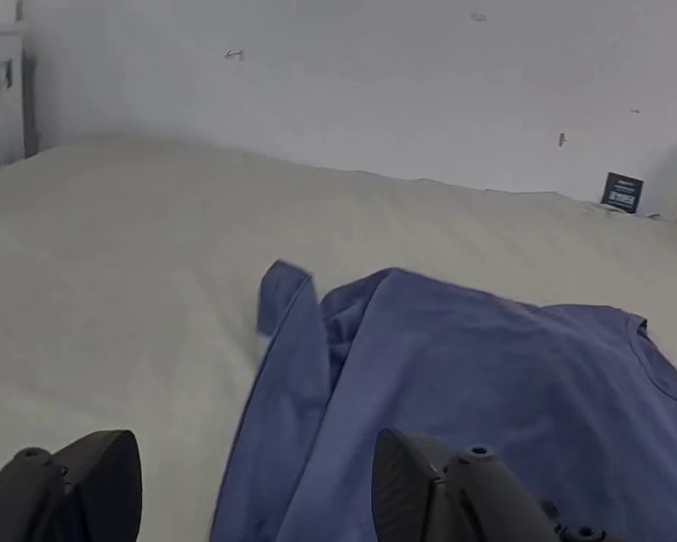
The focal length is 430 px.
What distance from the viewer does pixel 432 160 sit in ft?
3.842

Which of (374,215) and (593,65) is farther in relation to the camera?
(593,65)

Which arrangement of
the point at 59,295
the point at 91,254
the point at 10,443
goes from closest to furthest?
the point at 10,443 → the point at 59,295 → the point at 91,254

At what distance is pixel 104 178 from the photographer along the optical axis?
72.0 centimetres

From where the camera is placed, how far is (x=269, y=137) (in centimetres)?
111.4

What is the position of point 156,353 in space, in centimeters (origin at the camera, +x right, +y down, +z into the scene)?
(-16.0, 7.6, 35.7)

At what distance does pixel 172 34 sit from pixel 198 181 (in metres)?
0.513

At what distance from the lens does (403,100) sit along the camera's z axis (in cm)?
109.2

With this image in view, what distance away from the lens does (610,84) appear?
1.098m

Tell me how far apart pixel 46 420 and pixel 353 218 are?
57.4cm

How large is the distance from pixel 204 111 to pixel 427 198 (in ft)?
2.072

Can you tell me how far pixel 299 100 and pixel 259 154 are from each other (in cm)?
18.5

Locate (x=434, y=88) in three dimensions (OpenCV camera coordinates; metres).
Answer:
(0.273, -0.482, 1.083)

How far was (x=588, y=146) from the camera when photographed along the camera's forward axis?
46.68 inches

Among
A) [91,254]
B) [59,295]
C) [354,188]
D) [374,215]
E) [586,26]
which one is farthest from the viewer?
[586,26]

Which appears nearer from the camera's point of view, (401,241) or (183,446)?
(183,446)

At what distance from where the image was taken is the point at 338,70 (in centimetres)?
104.7

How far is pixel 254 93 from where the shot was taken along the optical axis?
1.056 metres

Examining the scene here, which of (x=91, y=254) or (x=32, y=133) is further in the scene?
(x=32, y=133)

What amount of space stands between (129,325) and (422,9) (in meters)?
1.048

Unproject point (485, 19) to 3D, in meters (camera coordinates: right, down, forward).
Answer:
(0.425, -0.662, 1.003)

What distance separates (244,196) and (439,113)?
65.2 cm

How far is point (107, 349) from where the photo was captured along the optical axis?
0.344 m
